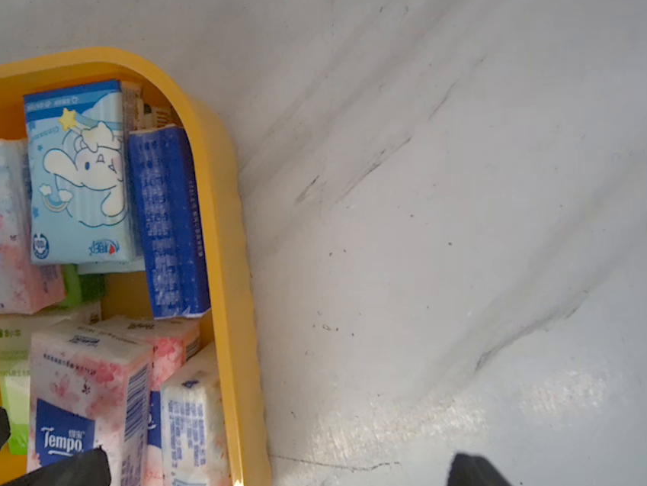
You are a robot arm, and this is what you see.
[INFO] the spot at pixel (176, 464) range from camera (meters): 0.222
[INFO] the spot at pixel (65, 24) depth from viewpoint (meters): 0.257
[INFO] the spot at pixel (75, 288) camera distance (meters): 0.250
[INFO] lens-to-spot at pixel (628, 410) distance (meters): 0.235
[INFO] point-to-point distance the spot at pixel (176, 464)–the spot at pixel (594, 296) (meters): 0.188
